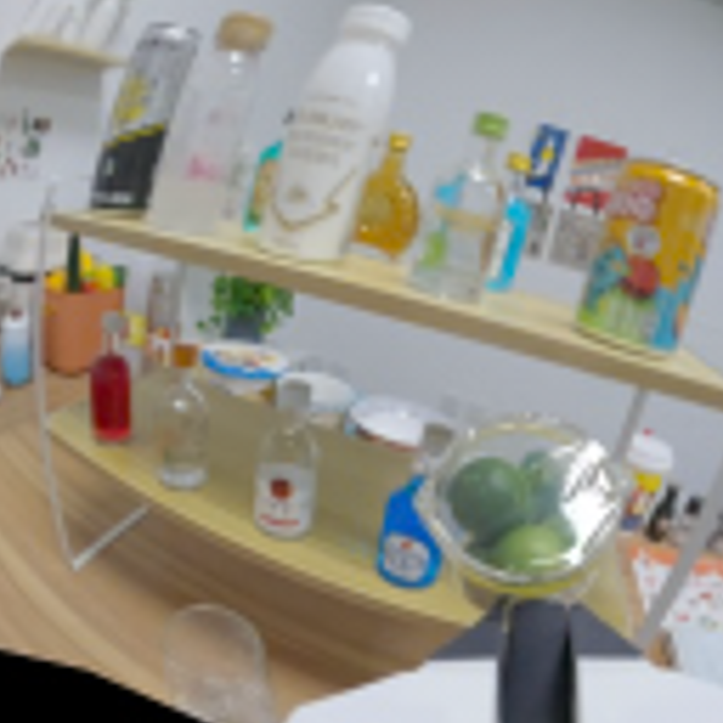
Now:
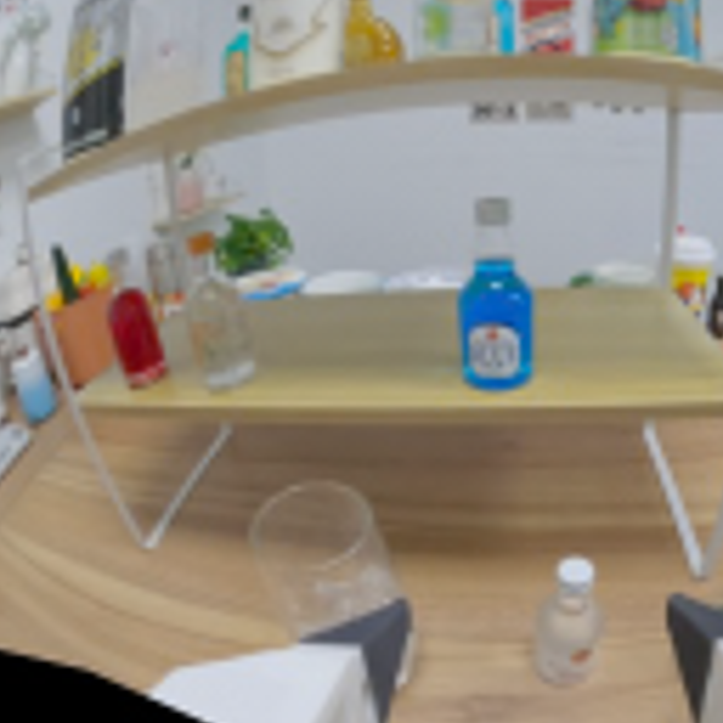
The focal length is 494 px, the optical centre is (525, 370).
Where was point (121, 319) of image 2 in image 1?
[101, 377]
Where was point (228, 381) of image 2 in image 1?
[177, 482]
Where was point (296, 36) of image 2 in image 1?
[308, 212]
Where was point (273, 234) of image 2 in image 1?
[277, 295]
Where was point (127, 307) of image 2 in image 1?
[108, 371]
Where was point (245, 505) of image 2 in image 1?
[167, 568]
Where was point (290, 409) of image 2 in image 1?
[222, 536]
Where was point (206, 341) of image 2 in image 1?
[165, 445]
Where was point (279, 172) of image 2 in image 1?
hidden
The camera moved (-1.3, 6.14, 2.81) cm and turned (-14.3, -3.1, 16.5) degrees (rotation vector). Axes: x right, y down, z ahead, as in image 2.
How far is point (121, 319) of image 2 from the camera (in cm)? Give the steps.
Same point in image 1: (101, 377)
Lens distortion: too large to triangulate
Estimated depth ≈ 24.6 cm
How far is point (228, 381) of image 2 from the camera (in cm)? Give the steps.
Same point in image 1: (177, 482)
Lens distortion: too large to triangulate
Estimated depth ≈ 26.5 cm
